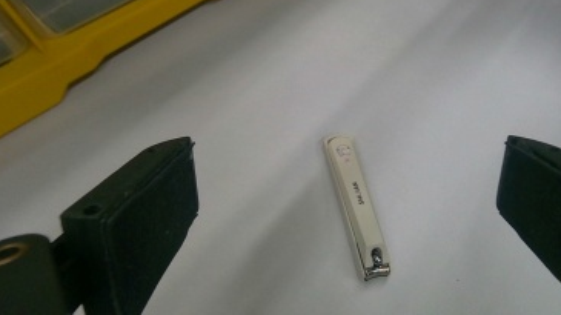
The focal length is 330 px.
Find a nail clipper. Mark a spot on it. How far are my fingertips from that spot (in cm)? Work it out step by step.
Where the fingertips would meet: pixel (340, 152), depth ≈ 11.4 cm
Nail clipper: pixel (357, 208), depth ≈ 14.6 cm
Ahead = object depth - fingertip depth = 14.6 - 11.4 = 3.2 cm
Right of the fingertips ≈ 1.0 cm
Down from the fingertips ≈ 2.6 cm
Straight-line distance = √(ahead² + right² + down²) = √(3.2² + 1.0² + 2.6²) = 4.2 cm
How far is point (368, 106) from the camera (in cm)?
19.3
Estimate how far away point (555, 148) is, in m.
0.082
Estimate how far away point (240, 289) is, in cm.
13.8
